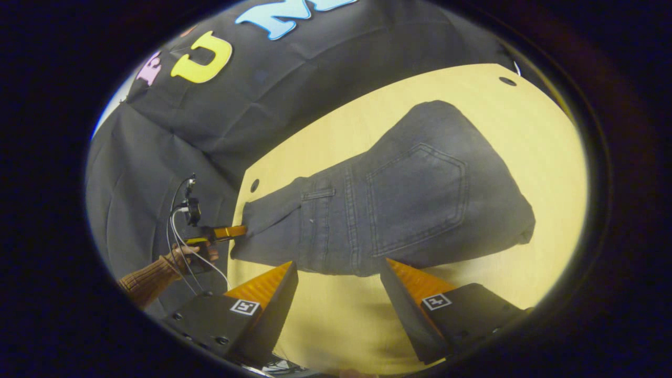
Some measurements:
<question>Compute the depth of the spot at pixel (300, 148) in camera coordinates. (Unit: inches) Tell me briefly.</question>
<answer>Around 17.7 inches.</answer>
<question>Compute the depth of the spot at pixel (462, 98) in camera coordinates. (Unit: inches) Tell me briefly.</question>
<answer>Around 8.5 inches.</answer>
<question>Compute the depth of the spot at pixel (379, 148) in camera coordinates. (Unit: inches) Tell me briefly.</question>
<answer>Around 8.8 inches.</answer>
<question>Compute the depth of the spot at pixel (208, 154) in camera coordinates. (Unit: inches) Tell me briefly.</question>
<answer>Around 28.1 inches.</answer>
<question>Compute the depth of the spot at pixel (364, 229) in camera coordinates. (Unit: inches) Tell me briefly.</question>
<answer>Around 7.6 inches.</answer>
